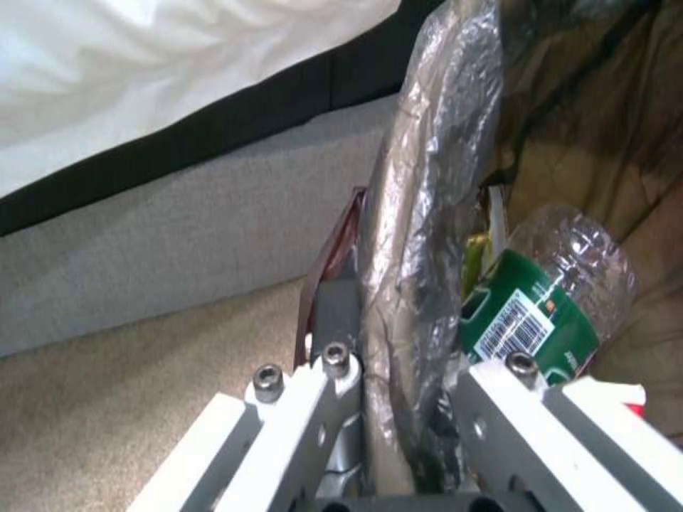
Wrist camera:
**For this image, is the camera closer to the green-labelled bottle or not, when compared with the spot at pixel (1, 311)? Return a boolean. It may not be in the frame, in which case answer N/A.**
True

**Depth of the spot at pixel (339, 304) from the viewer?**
11.9 centimeters

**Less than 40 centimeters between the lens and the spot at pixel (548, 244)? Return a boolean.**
True

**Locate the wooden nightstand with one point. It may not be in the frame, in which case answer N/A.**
N/A

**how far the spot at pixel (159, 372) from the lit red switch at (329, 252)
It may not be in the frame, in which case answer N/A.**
N/A

